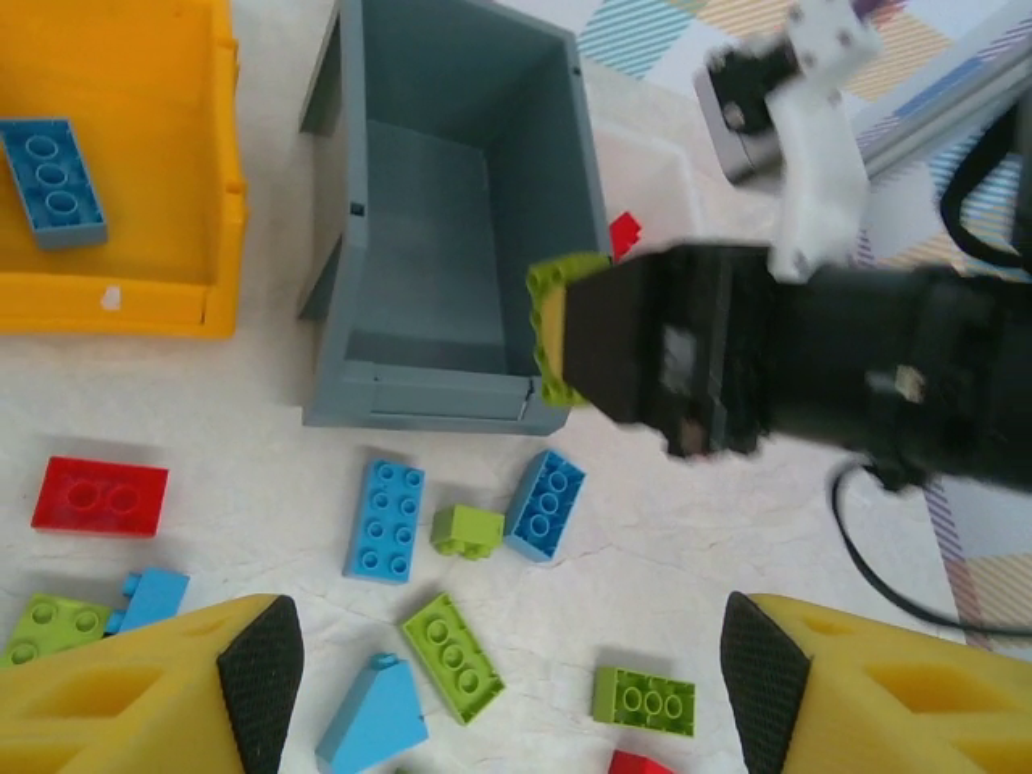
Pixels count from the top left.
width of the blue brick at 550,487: 3.7cm.
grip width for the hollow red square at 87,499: 3.1cm.
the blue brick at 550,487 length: 6.7cm.
